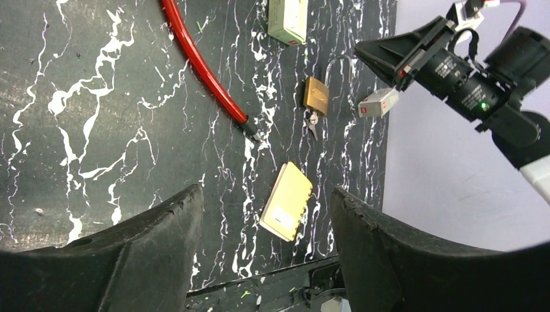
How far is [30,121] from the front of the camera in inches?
8.53

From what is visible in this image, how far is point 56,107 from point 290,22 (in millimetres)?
307

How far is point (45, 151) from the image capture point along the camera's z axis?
8.82 inches

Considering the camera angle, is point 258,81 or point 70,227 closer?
point 70,227

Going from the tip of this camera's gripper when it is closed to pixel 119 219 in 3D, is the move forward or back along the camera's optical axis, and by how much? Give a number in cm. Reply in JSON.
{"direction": "forward", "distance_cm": 11.8}

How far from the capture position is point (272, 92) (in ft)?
1.40

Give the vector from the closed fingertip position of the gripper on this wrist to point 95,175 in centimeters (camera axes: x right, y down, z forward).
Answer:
(-15.6, -0.3, 10.2)

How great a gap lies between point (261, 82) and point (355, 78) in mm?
312

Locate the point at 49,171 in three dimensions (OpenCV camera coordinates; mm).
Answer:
(-180, 10, 227)

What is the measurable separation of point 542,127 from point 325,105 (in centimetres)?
29.6

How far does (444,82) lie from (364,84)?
0.949 ft

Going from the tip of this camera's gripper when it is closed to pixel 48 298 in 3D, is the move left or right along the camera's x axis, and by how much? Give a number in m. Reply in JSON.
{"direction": "left", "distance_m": 0.037}

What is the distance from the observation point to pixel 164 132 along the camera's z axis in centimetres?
29.9

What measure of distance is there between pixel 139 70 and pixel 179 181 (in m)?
0.12

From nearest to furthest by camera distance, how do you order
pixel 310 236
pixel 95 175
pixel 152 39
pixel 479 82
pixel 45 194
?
pixel 45 194 < pixel 95 175 < pixel 152 39 < pixel 479 82 < pixel 310 236

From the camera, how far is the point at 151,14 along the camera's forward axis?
0.28m

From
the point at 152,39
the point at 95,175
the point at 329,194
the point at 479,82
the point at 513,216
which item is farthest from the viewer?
the point at 513,216

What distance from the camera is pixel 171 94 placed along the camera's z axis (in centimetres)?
30.4

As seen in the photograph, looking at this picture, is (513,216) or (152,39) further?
(513,216)

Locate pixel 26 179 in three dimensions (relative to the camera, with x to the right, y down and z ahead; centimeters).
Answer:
(-19.0, 1.6, 21.6)

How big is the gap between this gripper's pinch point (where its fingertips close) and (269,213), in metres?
0.27

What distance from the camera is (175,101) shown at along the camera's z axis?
30.8 centimetres

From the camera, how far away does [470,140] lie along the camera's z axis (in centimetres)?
68.3

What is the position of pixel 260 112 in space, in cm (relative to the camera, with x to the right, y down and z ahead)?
(-1.4, -6.6, 40.7)

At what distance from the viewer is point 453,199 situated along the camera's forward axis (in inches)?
27.30

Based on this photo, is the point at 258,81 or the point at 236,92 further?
the point at 258,81

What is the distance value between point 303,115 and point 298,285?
0.972ft
